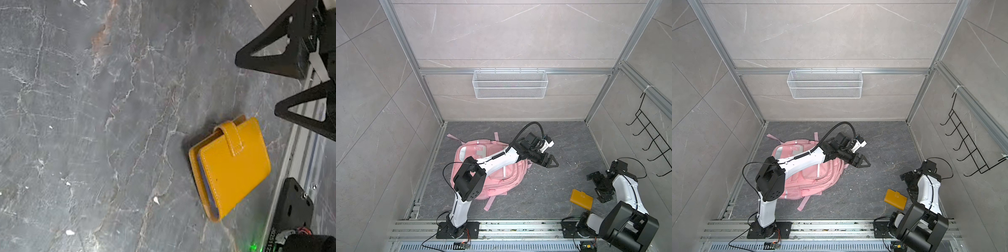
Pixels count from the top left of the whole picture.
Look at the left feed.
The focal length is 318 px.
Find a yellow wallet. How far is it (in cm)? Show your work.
Location: (230, 168)
Opposite edges: (218, 126), (241, 199)
Span in the image = √((241 − 218)² + (199 − 126)²) = 77 px
True span ≈ 7.9 cm
Distance = focal length × true span / span in the image = 318 × 7.9 / 77 = 32.6 cm
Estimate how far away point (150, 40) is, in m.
0.320
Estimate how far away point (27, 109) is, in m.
0.228
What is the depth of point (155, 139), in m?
0.303
